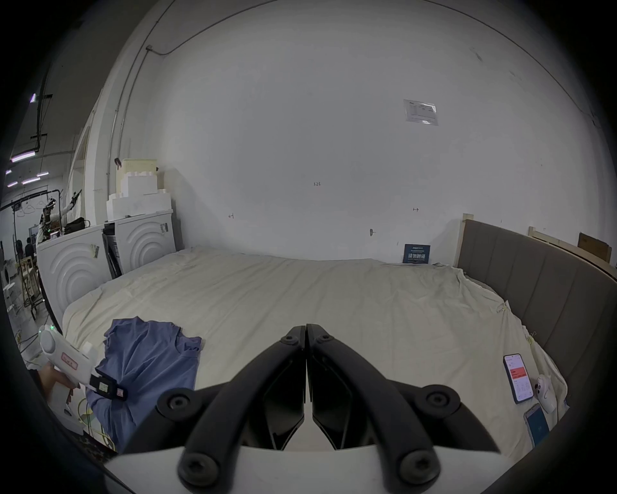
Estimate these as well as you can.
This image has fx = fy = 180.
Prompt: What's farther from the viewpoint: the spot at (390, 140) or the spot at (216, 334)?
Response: spot at (390, 140)

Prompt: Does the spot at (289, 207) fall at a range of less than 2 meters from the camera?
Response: Yes.

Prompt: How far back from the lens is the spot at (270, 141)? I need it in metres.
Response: 1.046

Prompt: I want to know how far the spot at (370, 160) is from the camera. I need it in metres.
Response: 0.951

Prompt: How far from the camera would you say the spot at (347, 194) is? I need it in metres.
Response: 1.033

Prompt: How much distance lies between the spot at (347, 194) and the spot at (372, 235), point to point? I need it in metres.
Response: 0.286

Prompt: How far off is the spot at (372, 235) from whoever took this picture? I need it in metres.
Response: 1.059

